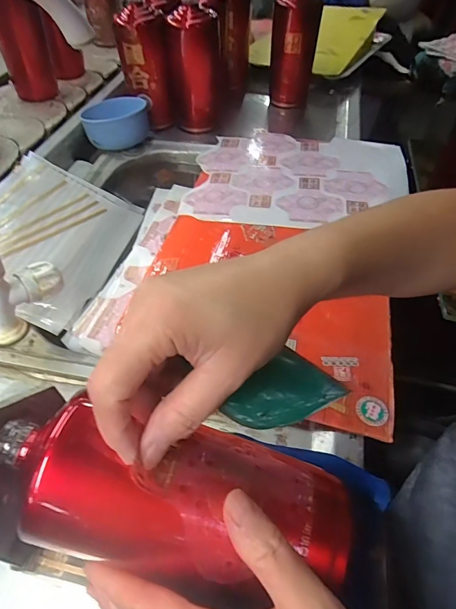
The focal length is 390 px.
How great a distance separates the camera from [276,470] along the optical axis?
0.716 feet

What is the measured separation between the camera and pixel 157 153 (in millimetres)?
639

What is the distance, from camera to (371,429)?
330 millimetres

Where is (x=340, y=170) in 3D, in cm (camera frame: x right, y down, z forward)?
(16.7, -19.9, 57.9)

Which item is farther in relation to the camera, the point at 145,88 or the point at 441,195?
the point at 145,88

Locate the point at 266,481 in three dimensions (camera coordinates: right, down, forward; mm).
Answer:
(21, 96, 209)

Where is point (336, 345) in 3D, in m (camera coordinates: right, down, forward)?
(0.108, 0.041, 0.385)

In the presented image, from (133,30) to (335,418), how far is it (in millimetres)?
576

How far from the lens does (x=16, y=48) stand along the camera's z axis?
1.991 ft

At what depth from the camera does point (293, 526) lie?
0.20m

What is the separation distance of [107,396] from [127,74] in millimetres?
614

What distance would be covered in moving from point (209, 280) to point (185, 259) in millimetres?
292

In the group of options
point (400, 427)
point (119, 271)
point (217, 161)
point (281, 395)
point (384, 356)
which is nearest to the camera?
point (281, 395)

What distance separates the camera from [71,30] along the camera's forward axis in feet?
1.06

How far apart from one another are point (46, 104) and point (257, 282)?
26.04 inches

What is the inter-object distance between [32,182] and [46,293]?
215 mm

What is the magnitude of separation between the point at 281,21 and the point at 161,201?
360 mm

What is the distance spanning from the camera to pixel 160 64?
59.2 cm

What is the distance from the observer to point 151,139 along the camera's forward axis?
2.147 ft

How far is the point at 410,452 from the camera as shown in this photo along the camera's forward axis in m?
0.39

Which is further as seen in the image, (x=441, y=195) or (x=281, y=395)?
(x=441, y=195)

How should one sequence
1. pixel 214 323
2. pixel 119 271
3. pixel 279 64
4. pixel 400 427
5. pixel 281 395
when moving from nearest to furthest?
pixel 214 323
pixel 281 395
pixel 400 427
pixel 119 271
pixel 279 64

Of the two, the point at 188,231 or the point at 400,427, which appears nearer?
the point at 400,427
